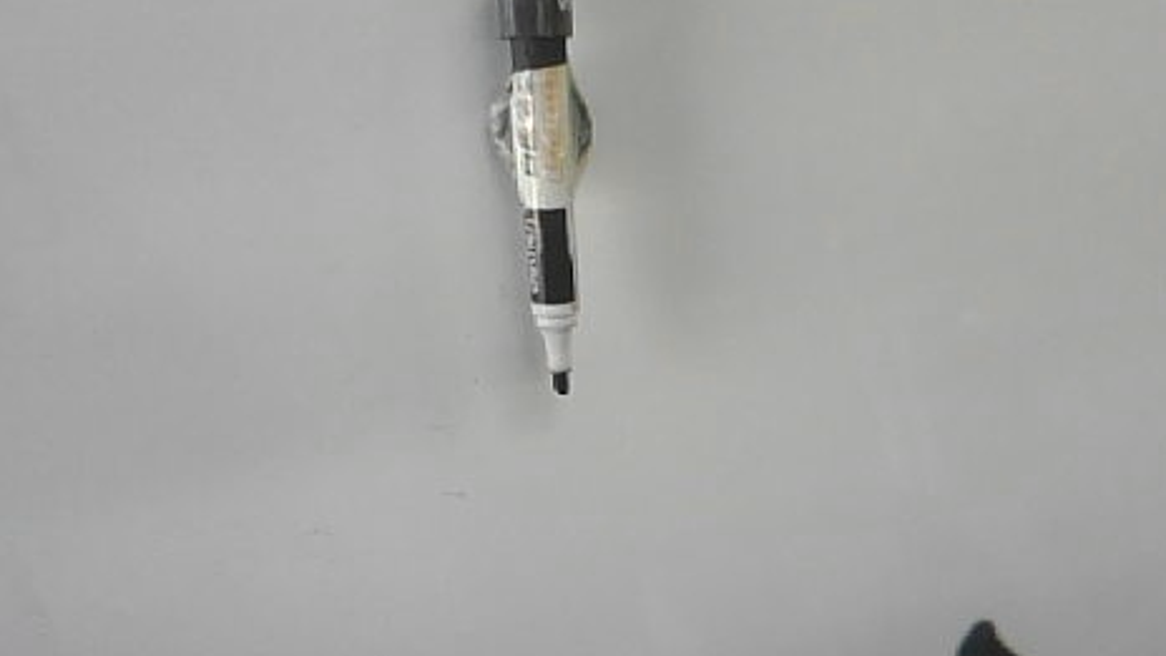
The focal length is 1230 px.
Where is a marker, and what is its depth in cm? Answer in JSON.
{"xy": [551, 144], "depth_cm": 34.7}
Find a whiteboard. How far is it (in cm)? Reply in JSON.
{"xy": [1031, 272], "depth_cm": 41.5}
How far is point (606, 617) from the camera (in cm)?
44.0
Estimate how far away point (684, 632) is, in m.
0.448
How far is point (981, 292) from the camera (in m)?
0.415
